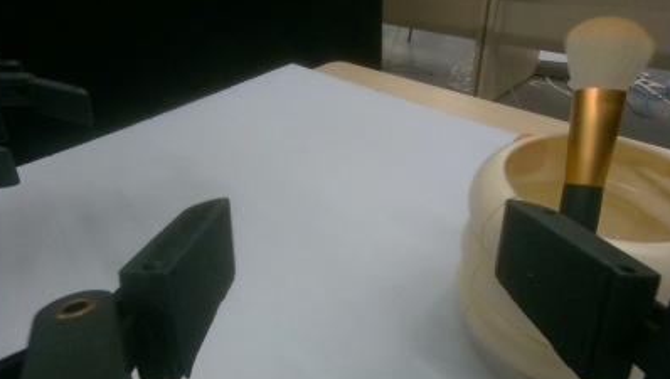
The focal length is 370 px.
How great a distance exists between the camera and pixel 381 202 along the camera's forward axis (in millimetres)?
321

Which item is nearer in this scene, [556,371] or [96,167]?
[556,371]

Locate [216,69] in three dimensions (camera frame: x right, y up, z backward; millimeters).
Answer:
(-311, 313, -956)

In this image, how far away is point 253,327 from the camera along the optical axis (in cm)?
23.7

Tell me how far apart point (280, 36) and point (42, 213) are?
2.948 ft

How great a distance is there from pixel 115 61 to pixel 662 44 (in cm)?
172.9

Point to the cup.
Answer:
(495,245)

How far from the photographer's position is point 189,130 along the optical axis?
466 mm

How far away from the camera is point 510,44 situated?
166.4 centimetres

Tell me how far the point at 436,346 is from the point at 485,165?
11.0 centimetres

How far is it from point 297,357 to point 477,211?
0.445 ft

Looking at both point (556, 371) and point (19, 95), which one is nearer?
point (556, 371)

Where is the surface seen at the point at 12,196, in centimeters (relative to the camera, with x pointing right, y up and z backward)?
(-34.4, -0.7, -38.4)

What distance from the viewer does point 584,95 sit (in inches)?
7.03

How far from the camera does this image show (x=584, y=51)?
0.177 metres

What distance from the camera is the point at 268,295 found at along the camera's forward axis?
256mm

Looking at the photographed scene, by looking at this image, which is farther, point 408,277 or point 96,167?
point 96,167

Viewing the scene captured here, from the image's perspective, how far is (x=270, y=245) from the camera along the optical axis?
0.294 metres
